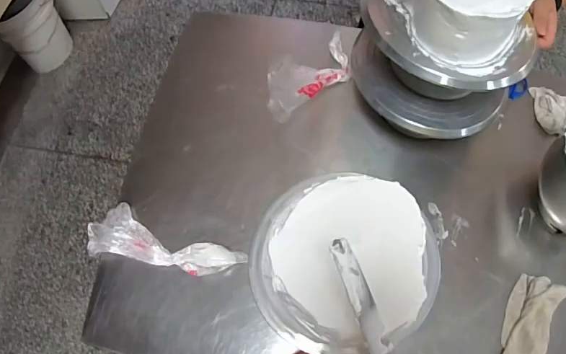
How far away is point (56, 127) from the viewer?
180.3cm

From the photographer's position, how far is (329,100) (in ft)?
2.90

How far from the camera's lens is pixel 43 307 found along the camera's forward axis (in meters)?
1.50

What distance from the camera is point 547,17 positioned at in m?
0.62

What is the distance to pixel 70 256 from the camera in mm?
1575

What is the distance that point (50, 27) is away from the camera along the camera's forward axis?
171.7 centimetres

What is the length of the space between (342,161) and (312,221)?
0.30 metres

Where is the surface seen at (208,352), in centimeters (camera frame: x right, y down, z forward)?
(-13.3, 30.3, 72.3)

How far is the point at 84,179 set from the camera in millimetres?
1691

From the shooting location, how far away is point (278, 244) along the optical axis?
22.58 inches

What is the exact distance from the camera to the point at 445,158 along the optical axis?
87.0 centimetres

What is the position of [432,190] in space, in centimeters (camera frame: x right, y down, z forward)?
(29.2, 2.5, 83.2)

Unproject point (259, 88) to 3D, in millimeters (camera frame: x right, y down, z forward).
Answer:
(-49, -182, 905)
